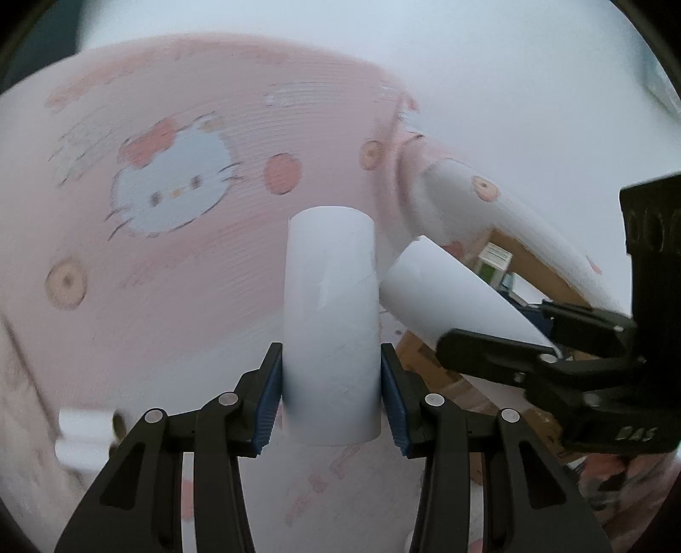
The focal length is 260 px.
[INFO] pixel of the pink Hello Kitty bedspread: [170, 255]
[INFO] white paper roll pixel: [330, 323]
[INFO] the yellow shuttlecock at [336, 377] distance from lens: Can't see any yellow shuttlecock
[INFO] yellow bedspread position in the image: Not in the image
